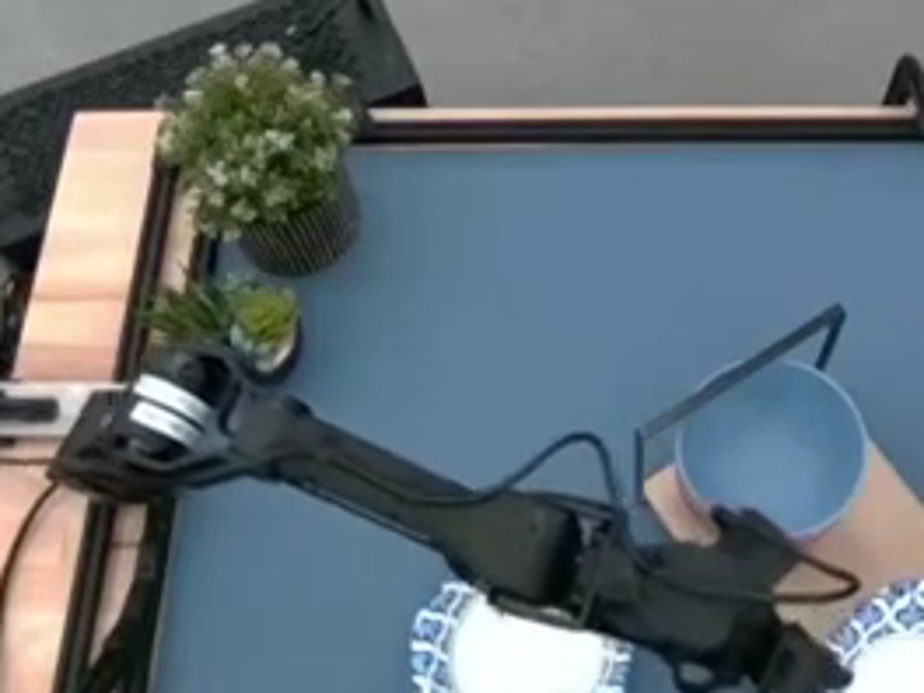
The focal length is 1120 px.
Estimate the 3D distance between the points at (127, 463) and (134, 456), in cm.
0.7
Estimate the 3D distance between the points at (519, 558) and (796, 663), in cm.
18.2
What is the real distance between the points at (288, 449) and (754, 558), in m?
0.307
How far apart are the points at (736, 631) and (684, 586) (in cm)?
10.9
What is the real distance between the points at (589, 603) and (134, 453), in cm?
29.4
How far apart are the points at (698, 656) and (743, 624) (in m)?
0.037
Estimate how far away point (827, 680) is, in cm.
68.5
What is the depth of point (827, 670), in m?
0.685
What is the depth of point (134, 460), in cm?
67.7
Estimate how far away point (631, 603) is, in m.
0.666
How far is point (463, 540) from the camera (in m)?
0.692
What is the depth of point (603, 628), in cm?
71.9
